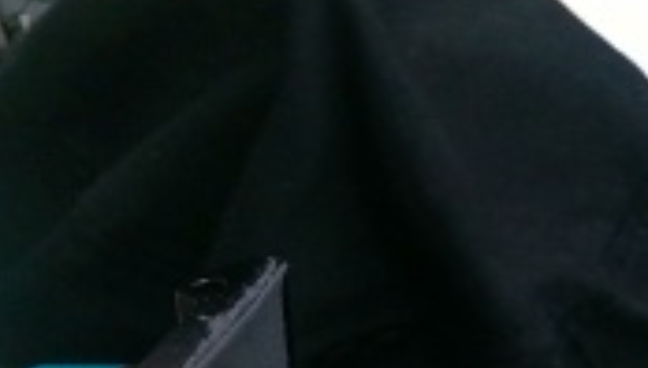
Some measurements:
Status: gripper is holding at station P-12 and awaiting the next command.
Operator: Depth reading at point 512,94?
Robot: 148 mm
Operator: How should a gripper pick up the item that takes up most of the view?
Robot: Pinch a fold of the soft material gently and lift it slowly so it doesn't snag.
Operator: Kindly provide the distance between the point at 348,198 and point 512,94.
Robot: 42 mm
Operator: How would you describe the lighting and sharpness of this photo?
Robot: Dark and blurry
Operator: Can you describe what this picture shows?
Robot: A close-up of dark, folded fabric fills most of the view, with a grey, rough-edged piece that looks like part of a gripper at the bottom.
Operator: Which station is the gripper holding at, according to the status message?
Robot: The gripper is holding at station P-12.
